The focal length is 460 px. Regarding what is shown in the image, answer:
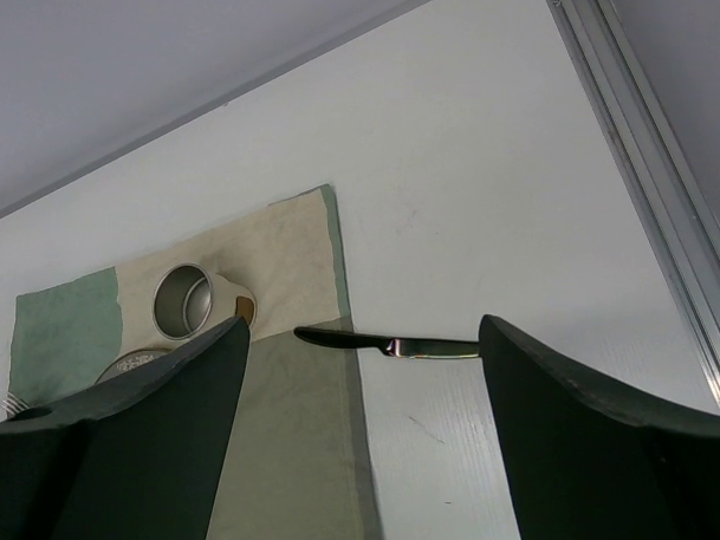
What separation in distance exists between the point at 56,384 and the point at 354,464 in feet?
1.45

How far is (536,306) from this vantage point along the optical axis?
40.4cm

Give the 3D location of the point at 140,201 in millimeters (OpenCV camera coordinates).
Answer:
(-307, -96, 646)

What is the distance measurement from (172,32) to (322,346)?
0.41 m

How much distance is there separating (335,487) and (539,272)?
27.5 centimetres

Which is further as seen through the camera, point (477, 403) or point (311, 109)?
point (311, 109)

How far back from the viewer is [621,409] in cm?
7.5

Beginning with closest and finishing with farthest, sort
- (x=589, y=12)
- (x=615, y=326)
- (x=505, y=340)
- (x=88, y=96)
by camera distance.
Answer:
(x=505, y=340), (x=615, y=326), (x=589, y=12), (x=88, y=96)

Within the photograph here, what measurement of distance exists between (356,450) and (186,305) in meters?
0.24

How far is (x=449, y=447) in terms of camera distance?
0.40 m

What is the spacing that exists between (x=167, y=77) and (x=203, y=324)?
354 mm

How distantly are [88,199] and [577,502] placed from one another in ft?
2.54

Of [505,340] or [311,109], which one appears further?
[311,109]

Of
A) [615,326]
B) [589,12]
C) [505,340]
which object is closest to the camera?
[505,340]

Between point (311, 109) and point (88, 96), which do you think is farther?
point (88, 96)

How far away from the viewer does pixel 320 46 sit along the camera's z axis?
58.1cm

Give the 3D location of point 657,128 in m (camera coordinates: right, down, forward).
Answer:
(0.273, -0.130, 0.415)

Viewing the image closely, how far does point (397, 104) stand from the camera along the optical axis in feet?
1.69

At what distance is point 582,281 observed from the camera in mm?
394

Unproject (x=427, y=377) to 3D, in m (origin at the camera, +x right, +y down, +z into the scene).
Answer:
(0.063, 0.100, 0.427)

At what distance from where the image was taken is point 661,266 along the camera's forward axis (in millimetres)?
379

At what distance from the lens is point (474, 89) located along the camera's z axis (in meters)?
0.48

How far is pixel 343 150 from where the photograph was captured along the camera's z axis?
52.9cm
